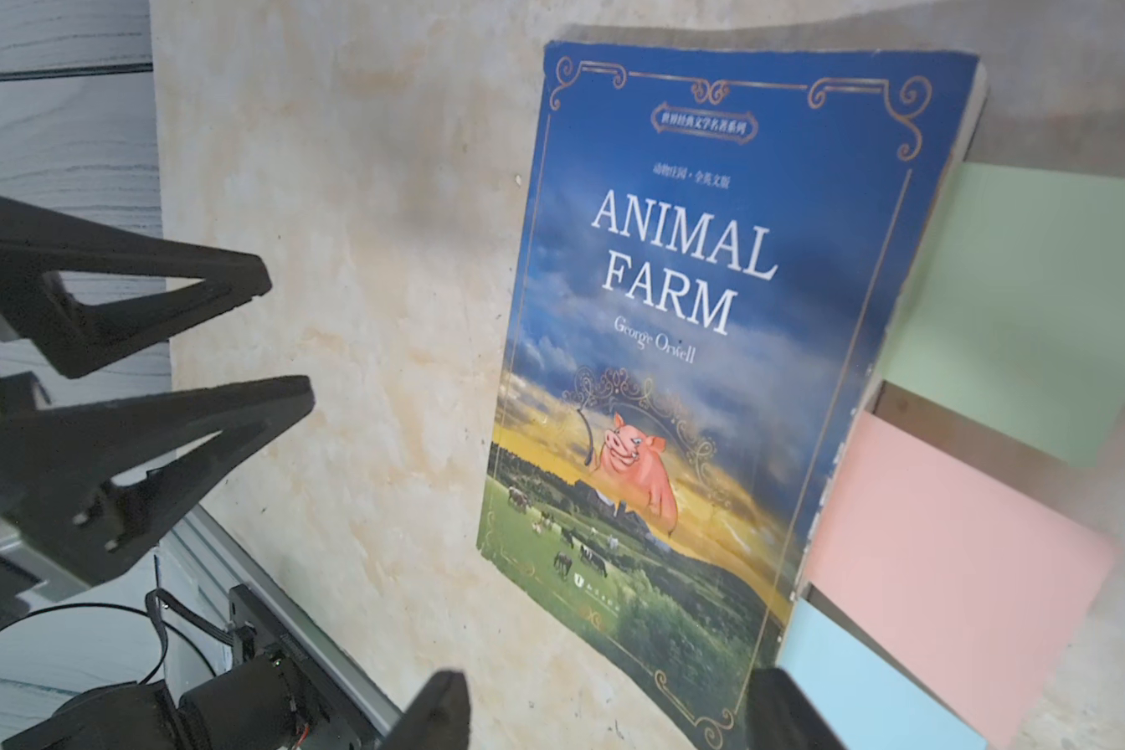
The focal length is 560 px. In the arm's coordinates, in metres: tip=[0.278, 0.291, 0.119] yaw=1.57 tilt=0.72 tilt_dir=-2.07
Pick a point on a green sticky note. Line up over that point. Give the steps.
Green sticky note: pixel (1058, 261)
Going straight down, the gripper lands at: (791, 503)
Gap right in the picture ≈ 0.055 m
Gap up in the picture ≈ 0.065 m
Picture right, in the arm's axes = (cos(yaw), sin(yaw)) = (cos(1.57), sin(1.57)) = (0.001, 1.000)
Picture up, in the arm's axes = (-sin(yaw), cos(yaw)) = (-1.000, 0.001)
Move = gap right × picture right + gap up × picture up = 0.055 × (0.001, 1.000) + 0.065 × (-1.000, 0.001) = (-0.065, 0.055) m
Target = tip + move = (0.278, 0.291) + (-0.065, 0.055) = (0.213, 0.346) m
Distance to move = √((-0.065)² + 0.055²) = 0.085 m
Lined up before the move (within 0.02 m)? 0.085 ≥ 0.02, so no
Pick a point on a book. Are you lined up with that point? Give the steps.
Book: pixel (734, 177)
Going straight down, the gripper lands at: (791, 503)
Gap right in the picture ≈ -0.021 m
Gap up in the picture ≈ 0.087 m
Picture right, in the arm's axes = (cos(yaw), sin(yaw)) = (cos(1.57), sin(1.57)) = (0.001, 1.000)
Picture up, in the arm's axes = (-sin(yaw), cos(yaw)) = (-1.000, 0.001)
Move = gap right × picture right + gap up × picture up = -0.021 × (0.001, 1.000) + 0.087 × (-1.000, 0.001) = (-0.087, -0.021) m
Target = tip + move = (0.278, 0.291) + (-0.087, -0.021) = (0.191, 0.270) m
Distance to move = √((-0.087)² + (-0.021)²) = 0.089 m
Lined up (within 0.02 m)? 0.089 ≥ 0.02, so no
